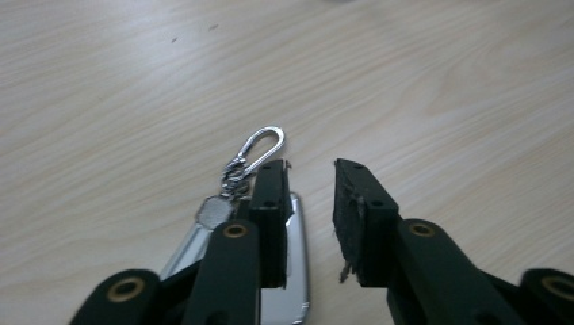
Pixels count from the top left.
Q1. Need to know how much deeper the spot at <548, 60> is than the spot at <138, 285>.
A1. Compared with the spot at <138, 285>, the spot at <548, 60> is farther from the lens by 16.3 cm.

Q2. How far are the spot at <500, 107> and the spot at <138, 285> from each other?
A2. The distance of the spot at <500, 107> from the spot at <138, 285> is about 23.6 cm.

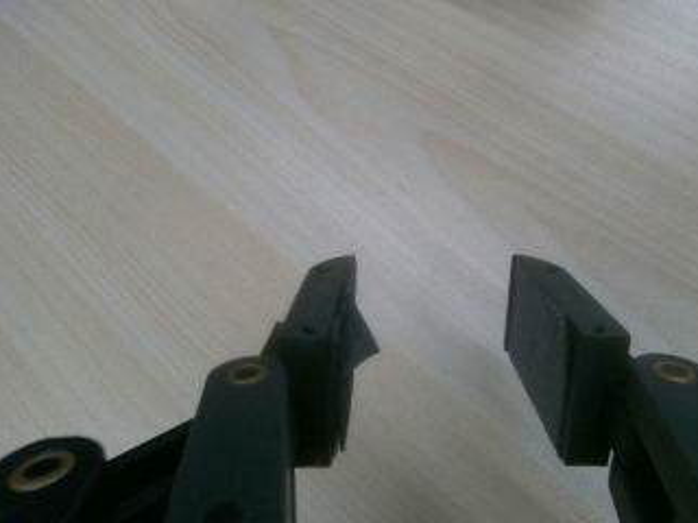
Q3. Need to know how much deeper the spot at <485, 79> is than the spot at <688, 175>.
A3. Compared with the spot at <688, 175>, the spot at <485, 79> is farther from the lens by 2.8 cm.

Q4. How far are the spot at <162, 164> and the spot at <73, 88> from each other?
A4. The distance of the spot at <162, 164> from the spot at <73, 88> is about 6.3 cm.

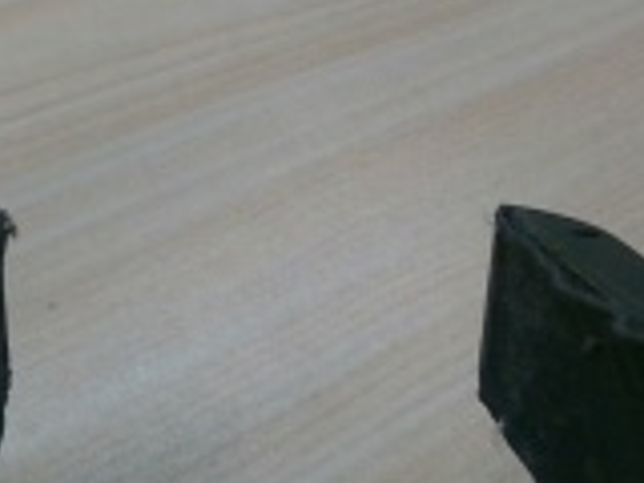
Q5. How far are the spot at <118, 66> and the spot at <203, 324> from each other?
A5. The distance of the spot at <118, 66> from the spot at <203, 324> is about 6.1 cm.

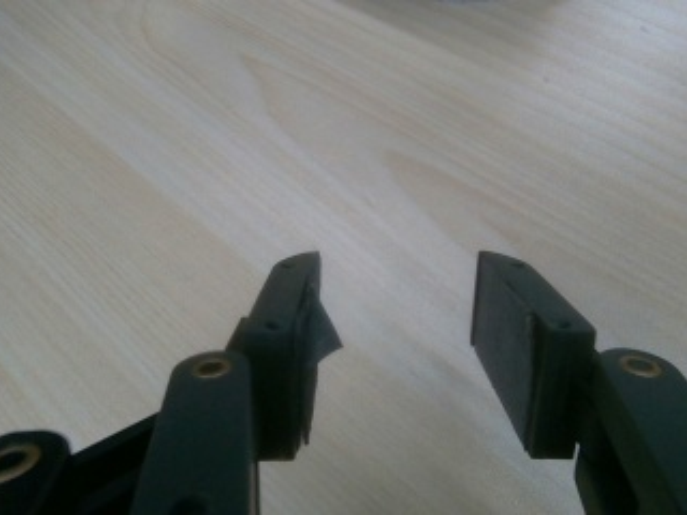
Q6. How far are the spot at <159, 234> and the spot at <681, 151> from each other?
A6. The distance of the spot at <159, 234> from the spot at <681, 151> is about 19.3 cm.

